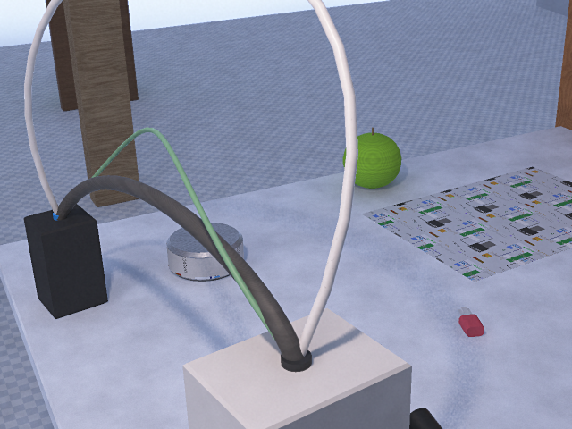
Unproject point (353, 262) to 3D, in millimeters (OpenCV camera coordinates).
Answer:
(76, 54, 913)

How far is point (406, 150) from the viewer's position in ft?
10.00

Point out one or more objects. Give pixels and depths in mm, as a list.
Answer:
- plug (470, 323): 768 mm

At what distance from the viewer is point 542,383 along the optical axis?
699 millimetres

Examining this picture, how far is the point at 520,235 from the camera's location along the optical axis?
0.96 m

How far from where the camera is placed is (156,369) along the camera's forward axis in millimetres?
735

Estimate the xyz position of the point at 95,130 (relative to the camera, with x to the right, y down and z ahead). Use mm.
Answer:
(-598, -262, 2542)

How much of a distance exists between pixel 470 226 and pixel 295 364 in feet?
1.88

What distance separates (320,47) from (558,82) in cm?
139.5

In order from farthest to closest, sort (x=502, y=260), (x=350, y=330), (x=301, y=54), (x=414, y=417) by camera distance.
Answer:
(x=301, y=54), (x=502, y=260), (x=414, y=417), (x=350, y=330)

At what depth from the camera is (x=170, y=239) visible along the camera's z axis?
90.0 centimetres

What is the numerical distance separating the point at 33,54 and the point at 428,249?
1.586 ft

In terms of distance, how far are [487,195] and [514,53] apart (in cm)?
356.0

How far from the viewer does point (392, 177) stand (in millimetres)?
1083

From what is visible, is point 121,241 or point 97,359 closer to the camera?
point 97,359

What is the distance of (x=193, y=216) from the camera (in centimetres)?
55.7

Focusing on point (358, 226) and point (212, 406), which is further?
point (358, 226)

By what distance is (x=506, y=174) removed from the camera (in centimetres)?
113.8
